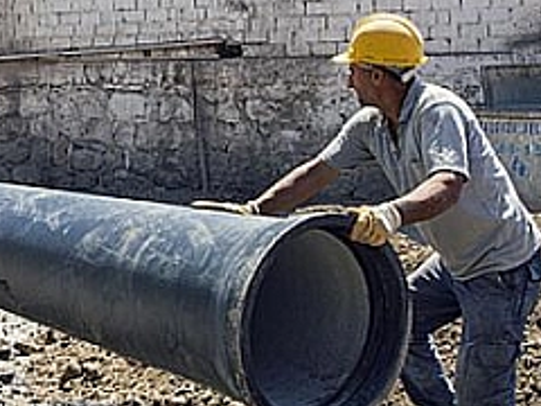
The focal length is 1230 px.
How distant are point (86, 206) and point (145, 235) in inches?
14.2

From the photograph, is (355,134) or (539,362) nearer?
(355,134)

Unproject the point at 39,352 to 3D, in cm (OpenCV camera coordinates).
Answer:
(-105, 69, 555)

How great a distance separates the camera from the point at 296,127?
11290 mm

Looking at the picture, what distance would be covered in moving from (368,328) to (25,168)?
9.89 m

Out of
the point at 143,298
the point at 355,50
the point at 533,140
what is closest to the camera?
the point at 143,298

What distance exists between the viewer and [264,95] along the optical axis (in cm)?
1140

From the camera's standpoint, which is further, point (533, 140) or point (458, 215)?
point (533, 140)

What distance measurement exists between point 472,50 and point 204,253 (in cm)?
821

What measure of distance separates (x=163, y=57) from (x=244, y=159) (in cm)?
130

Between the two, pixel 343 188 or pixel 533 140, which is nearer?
pixel 533 140

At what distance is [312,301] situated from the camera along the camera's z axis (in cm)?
334

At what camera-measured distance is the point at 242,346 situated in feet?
9.18

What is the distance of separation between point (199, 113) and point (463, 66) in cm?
248

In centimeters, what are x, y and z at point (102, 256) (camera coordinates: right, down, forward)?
(-44, 14, 317)

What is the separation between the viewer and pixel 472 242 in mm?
3655

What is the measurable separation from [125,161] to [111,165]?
0.54 feet

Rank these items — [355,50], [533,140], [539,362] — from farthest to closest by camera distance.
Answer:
[533,140], [539,362], [355,50]

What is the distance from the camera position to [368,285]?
3278mm

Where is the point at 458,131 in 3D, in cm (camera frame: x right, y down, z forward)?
(51, -20, 348)

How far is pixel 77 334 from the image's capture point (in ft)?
11.0

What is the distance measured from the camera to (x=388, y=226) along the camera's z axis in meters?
3.07

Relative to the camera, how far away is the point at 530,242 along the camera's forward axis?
372cm
